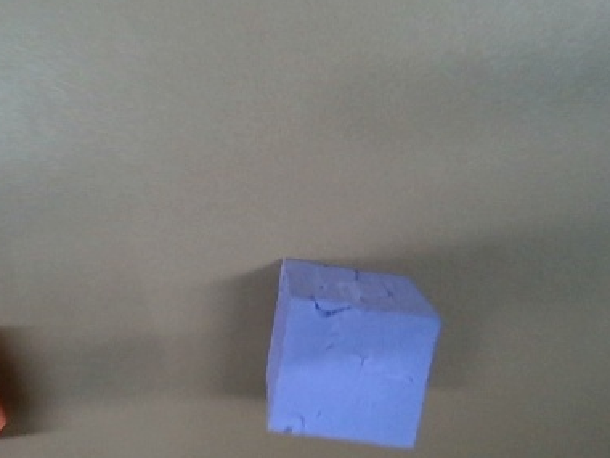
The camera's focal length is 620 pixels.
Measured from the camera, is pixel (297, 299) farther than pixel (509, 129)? Nope
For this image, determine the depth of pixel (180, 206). 0.297 m
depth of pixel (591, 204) 0.307 m
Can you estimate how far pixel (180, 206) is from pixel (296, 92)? 0.076 m
